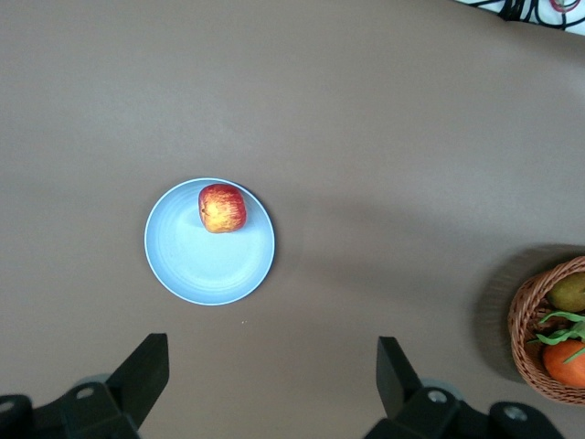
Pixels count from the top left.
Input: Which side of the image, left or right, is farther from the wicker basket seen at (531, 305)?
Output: Left
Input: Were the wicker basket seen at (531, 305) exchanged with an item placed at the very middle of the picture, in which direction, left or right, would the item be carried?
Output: Right
